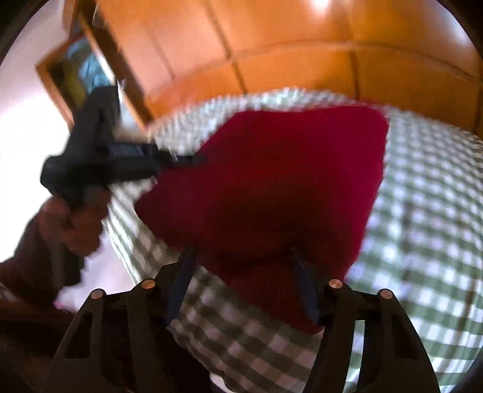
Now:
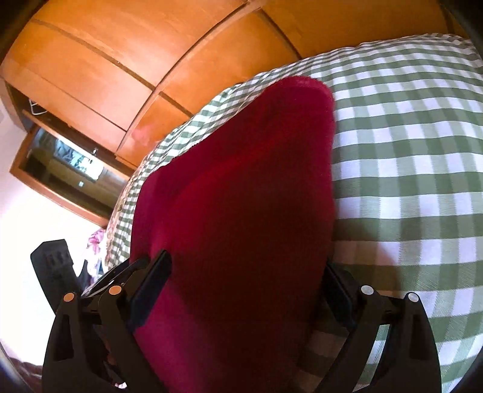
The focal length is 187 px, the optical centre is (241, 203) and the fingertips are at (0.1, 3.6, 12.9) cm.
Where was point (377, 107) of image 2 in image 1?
[402, 168]
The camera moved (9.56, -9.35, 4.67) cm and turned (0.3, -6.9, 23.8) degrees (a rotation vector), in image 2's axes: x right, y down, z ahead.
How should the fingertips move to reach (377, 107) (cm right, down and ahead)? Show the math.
Same point in image 1: (402, 168)
Lens distortion: too large to triangulate
Depth by eye ≈ 11.2 cm
Right of the camera ≈ 11.6 cm
Down from the camera ≈ -8.2 cm
Offset = (right, down, depth) - fingertips = (11.6, -8.2, 11.2) - (0.1, 3.6, 12.9) = (11.5, -11.8, -1.7) cm
Would the fingertips close on that exact spot? no
